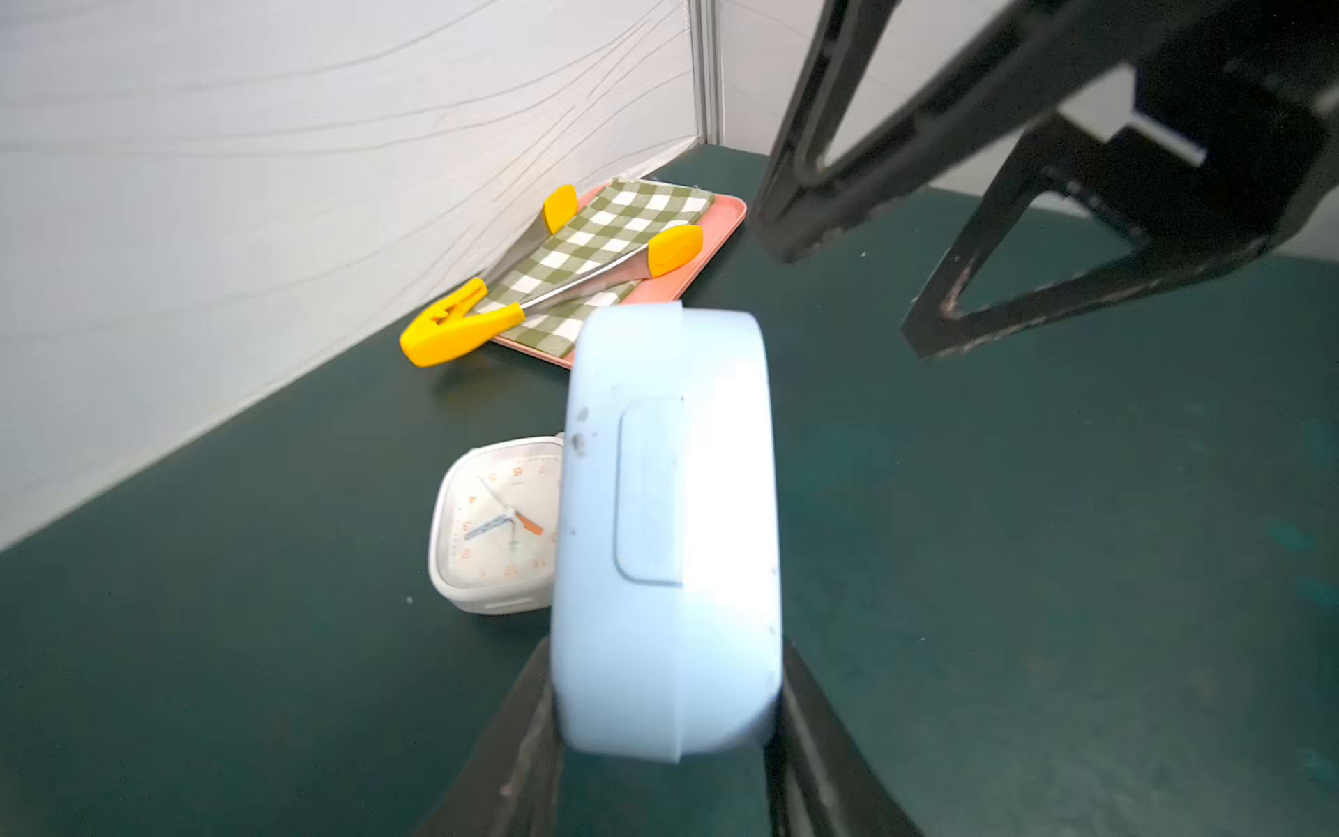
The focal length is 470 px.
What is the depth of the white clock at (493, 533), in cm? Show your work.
True span ≈ 9.2 cm
Opposite edges: (489, 613), (499, 443)
Span in the image = √((499 - 489)² + (613 - 443)²) = 170 px
Distance = focal length · true span / span in the image = 470 · 9.2 / 170 = 25.4 cm
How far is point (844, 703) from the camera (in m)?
0.220
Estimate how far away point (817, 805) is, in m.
0.064
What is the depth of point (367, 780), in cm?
22.5
